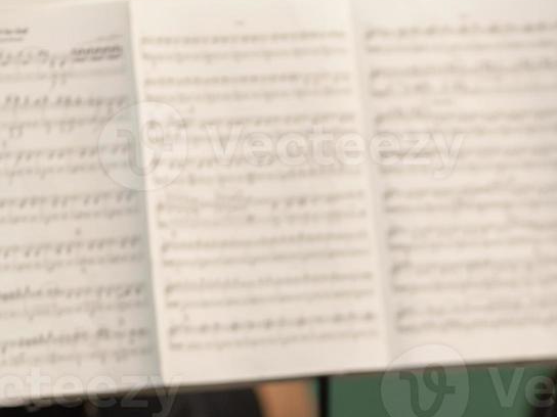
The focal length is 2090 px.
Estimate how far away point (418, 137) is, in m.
1.65
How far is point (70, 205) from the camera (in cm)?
155.0
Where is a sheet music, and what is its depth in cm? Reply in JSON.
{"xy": [259, 190], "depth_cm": 160.8}
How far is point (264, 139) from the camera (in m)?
1.61
